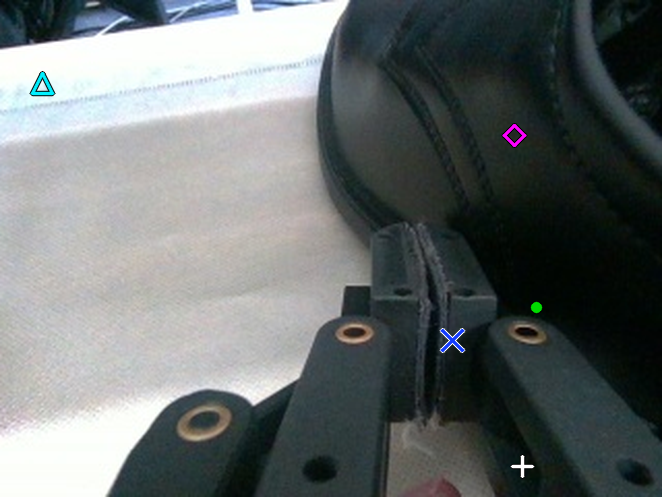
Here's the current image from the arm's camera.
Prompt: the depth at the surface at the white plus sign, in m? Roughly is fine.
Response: 0.06 m.

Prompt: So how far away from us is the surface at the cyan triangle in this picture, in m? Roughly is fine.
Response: 0.24 m.

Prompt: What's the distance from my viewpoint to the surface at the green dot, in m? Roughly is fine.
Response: 0.09 m.

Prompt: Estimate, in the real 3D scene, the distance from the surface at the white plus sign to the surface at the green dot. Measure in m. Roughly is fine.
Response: 0.03 m.

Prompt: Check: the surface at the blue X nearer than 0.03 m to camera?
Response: No.

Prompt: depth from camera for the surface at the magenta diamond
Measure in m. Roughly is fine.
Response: 0.08 m.

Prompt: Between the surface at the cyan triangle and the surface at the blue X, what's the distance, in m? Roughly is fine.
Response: 0.25 m.

